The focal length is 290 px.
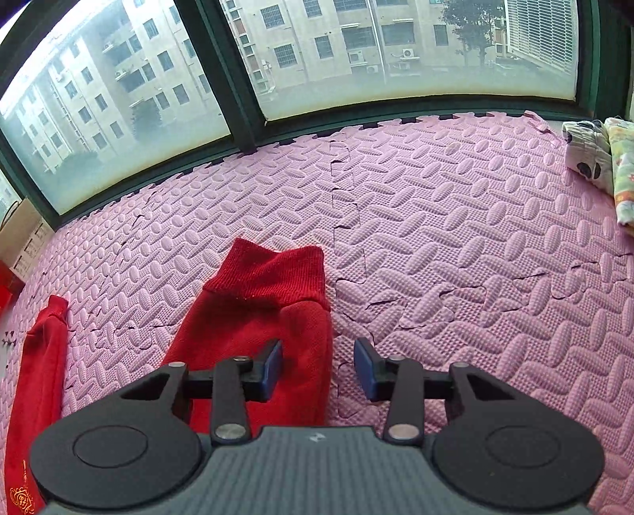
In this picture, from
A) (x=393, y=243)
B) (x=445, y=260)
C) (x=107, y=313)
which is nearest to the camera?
(x=445, y=260)

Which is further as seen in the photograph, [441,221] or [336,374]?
[441,221]

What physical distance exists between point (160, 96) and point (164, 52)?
80mm

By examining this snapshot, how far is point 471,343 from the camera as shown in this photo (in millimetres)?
153

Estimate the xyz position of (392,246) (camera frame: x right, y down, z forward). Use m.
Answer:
(0.057, -0.021, 0.215)

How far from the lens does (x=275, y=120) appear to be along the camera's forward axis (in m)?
0.409

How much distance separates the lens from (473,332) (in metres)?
0.156

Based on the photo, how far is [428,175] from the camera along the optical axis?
259 millimetres

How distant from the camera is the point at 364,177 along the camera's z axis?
28.2 centimetres

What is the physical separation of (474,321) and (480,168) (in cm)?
17.4

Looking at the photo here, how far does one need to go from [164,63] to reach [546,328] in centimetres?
55.3

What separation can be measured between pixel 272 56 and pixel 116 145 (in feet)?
1.124

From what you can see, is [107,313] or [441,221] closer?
[441,221]

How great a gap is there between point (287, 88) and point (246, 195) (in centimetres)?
19.8

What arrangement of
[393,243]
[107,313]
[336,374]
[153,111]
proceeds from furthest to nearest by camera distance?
1. [153,111]
2. [107,313]
3. [393,243]
4. [336,374]

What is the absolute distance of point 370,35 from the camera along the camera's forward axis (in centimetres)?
30.2

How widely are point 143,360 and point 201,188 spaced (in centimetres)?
24.2

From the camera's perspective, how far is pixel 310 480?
43mm

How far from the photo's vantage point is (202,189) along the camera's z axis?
35.7 cm

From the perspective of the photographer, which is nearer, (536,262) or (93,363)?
(536,262)

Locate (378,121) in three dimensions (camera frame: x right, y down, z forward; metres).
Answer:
(0.087, -0.213, 0.366)

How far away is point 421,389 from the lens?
74mm

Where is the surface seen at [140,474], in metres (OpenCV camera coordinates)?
(-0.032, 0.037, 0.037)
